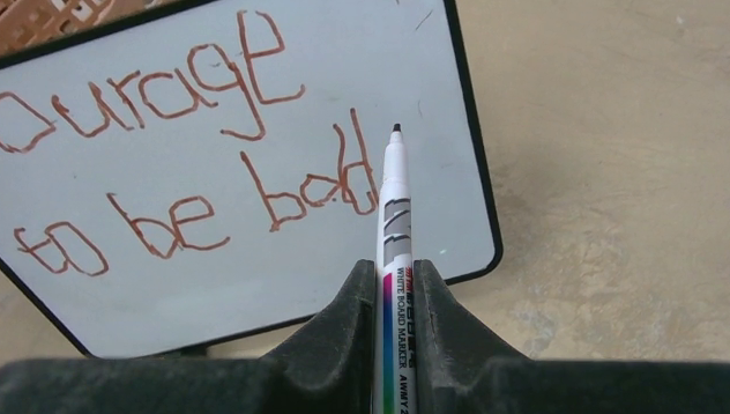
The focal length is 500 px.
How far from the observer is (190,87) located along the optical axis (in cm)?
25.6

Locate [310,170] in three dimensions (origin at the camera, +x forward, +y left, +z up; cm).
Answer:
(28.3, 3.0, 2.0)

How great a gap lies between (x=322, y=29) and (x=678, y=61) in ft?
1.009

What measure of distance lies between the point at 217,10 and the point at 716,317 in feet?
1.157

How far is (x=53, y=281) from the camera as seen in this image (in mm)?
321

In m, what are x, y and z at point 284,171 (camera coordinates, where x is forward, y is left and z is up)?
(0.283, 0.044, 0.019)

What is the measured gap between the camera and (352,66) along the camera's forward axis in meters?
0.252

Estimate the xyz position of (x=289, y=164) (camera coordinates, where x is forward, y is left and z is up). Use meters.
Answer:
(0.281, 0.041, 0.023)

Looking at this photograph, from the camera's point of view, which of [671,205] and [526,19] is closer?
[671,205]

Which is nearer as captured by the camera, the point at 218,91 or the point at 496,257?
the point at 218,91

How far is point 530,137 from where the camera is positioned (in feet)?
1.272

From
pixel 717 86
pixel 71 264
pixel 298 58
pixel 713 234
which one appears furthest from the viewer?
pixel 717 86

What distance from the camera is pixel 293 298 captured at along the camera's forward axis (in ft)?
1.095

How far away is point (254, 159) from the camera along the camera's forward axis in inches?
10.96

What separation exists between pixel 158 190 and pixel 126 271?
0.066m

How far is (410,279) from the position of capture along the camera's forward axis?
0.131 m

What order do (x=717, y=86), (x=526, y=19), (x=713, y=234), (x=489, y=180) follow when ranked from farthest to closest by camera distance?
(x=526, y=19) > (x=717, y=86) > (x=713, y=234) > (x=489, y=180)

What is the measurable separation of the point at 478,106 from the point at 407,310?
0.315 meters

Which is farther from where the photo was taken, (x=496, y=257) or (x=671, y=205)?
(x=671, y=205)

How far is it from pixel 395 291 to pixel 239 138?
173 millimetres

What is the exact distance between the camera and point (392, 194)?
15.5 cm

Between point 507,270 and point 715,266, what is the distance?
0.465ft

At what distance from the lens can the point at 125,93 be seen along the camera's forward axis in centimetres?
25.7
